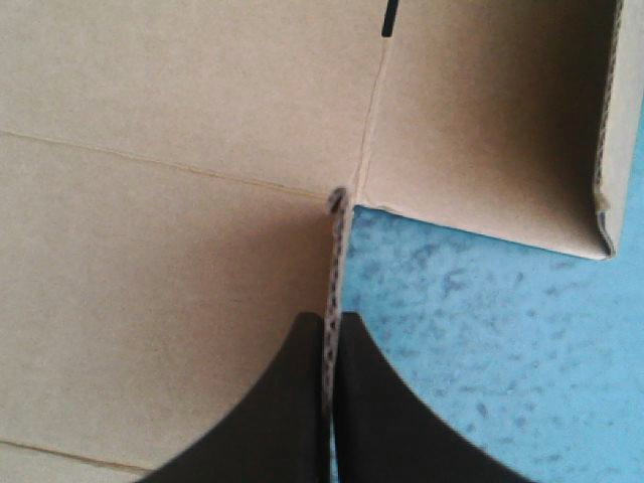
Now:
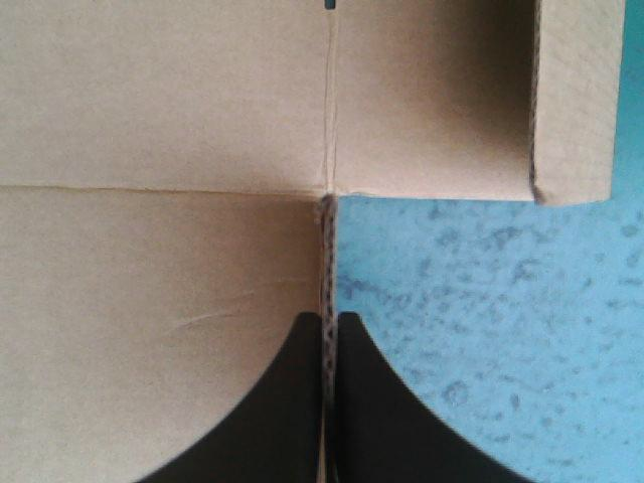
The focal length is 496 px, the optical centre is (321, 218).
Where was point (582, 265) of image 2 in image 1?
[508, 262]
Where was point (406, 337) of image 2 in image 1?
hidden
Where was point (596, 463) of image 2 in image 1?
[584, 451]
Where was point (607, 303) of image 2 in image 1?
[545, 292]
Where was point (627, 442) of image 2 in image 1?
[611, 423]
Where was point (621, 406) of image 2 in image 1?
[592, 388]
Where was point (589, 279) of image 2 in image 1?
[519, 274]
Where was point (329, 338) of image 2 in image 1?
on the gripper
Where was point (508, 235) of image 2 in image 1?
[428, 253]
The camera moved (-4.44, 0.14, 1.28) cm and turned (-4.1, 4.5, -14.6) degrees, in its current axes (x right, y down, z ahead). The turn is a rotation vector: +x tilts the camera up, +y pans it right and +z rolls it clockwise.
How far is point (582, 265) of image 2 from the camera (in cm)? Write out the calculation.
Match in image 1: (508, 262)
Lens distortion: small
Corrected for the turn = (508, 262) rotated by (4.1, -4.5, 14.6) degrees = (452, 265)
Parallax in x = 452 - 582 = -130 px
Pixels from centre = 452 - 321 = 131 px
Depth = (focal length * move right - pixels from centre * move ahead) / parallax = (496 * (-4.44) - 131 * 1.28) / (-130) = (-2202.24 - 167.68) / (-130) = -2369.92 / (-130) = 18.2 cm
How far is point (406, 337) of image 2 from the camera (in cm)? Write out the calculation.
Match in image 1: hidden, so can't triangulate
Depth: about 17.5 cm
